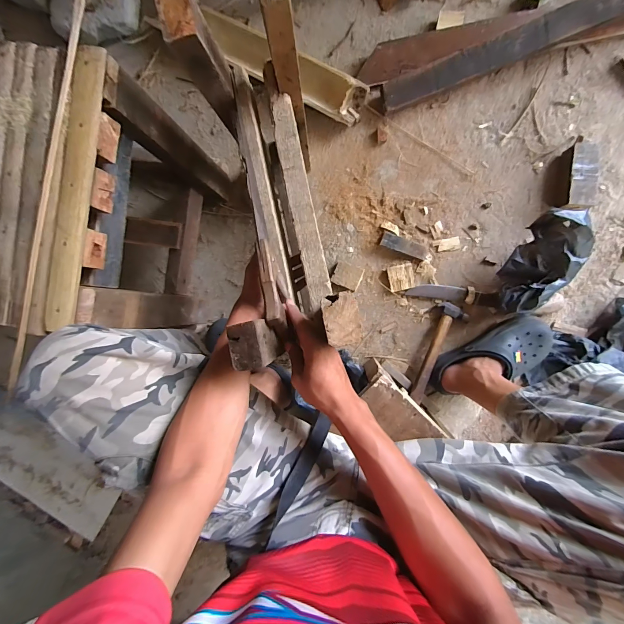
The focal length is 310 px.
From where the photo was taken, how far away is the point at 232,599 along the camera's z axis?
0.26 m

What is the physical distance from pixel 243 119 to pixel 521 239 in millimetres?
654

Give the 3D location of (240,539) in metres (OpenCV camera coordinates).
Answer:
(-0.092, 0.293, 0.398)

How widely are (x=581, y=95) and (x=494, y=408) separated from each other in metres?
0.73

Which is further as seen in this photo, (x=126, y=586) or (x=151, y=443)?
(x=151, y=443)

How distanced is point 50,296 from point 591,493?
2.218ft

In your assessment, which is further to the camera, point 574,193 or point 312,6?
point 312,6

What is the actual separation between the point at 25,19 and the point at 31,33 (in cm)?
3.3

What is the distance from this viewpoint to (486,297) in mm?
737

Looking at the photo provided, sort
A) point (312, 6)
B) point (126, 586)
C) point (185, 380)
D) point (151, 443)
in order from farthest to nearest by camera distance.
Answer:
point (312, 6) → point (185, 380) → point (151, 443) → point (126, 586)

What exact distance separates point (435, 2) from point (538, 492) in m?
1.02

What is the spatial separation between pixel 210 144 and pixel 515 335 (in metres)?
0.86

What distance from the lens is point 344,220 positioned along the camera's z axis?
0.77 meters

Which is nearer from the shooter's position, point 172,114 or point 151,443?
point 151,443

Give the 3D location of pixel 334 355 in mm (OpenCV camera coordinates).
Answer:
(30, 58, 415)

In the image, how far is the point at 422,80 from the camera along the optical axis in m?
0.69

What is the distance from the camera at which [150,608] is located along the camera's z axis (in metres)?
0.23

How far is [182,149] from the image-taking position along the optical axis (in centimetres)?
57.9

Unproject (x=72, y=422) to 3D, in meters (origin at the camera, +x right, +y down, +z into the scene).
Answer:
(-0.260, 0.120, 0.336)

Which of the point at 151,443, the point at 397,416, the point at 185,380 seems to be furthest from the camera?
the point at 397,416

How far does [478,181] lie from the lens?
73.6 cm

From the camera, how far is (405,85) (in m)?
0.69

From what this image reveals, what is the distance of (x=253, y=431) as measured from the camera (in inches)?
16.97
